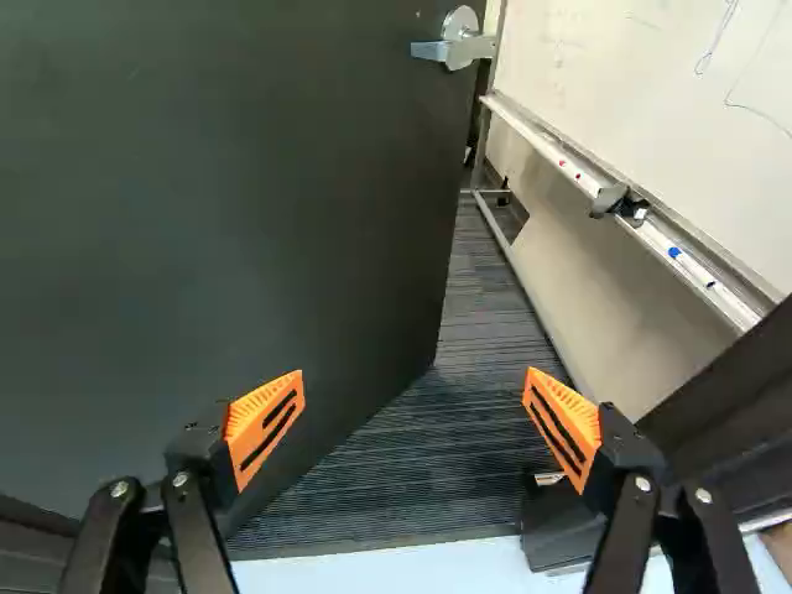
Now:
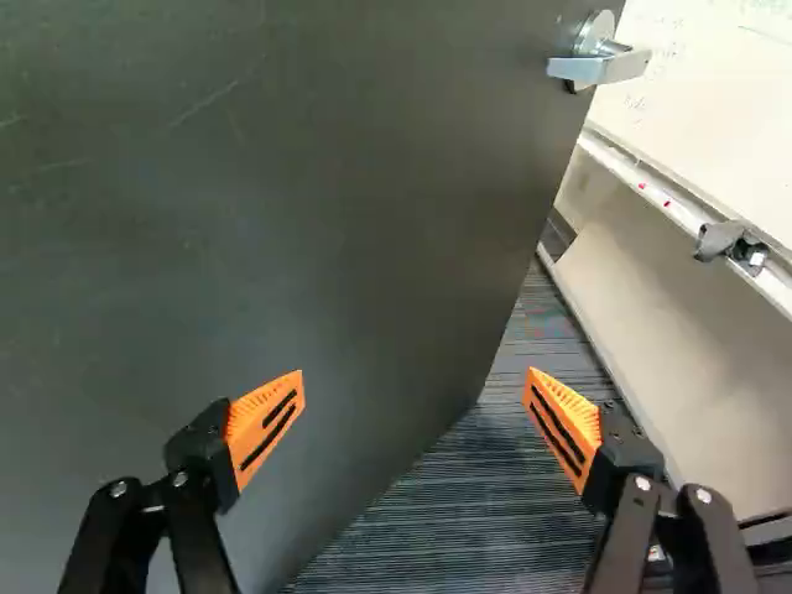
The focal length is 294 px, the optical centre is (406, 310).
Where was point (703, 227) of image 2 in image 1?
[600, 191]
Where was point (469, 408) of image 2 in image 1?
[426, 370]
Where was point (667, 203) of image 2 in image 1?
[578, 175]
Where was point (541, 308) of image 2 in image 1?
[496, 285]
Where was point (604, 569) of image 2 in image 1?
on the gripper
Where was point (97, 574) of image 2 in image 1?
on the gripper
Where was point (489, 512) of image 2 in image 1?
[434, 453]
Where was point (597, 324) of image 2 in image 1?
[541, 295]
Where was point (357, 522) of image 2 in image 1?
[318, 465]
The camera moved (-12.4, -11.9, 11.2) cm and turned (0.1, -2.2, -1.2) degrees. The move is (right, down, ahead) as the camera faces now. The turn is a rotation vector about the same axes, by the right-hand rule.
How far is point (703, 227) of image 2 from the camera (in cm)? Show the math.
Match in image 1: (600, 191)
Lens distortion: too large to triangulate
Depth by eye ~ 66.0 cm
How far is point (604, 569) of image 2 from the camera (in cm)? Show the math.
Match in image 1: it moves with the camera, so can't triangulate
Depth by eye ~ 7.8 cm
